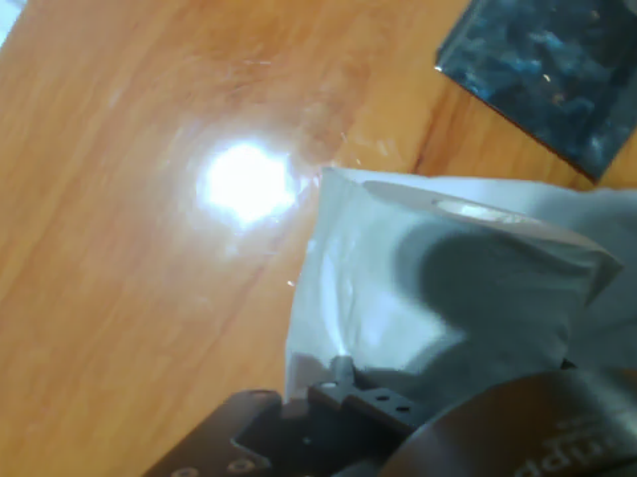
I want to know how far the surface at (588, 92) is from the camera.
~287 mm
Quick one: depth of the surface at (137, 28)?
~296 mm
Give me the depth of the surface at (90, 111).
~297 mm
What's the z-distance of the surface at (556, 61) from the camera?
~287 mm
